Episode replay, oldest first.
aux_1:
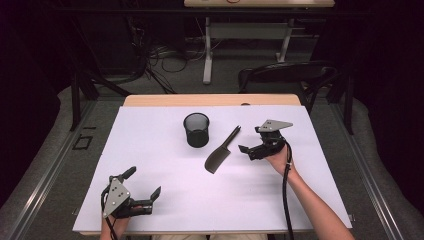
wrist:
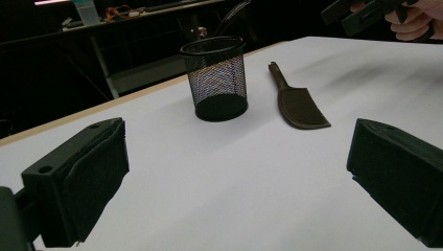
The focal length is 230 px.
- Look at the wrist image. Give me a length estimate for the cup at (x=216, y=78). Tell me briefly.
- I'd put the cup at (x=216, y=78) at 12.3 cm.
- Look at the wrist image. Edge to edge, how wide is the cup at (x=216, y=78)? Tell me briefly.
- 7.7 cm or so.
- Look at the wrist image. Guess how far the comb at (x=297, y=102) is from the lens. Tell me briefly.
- I'd estimate 33.0 cm.
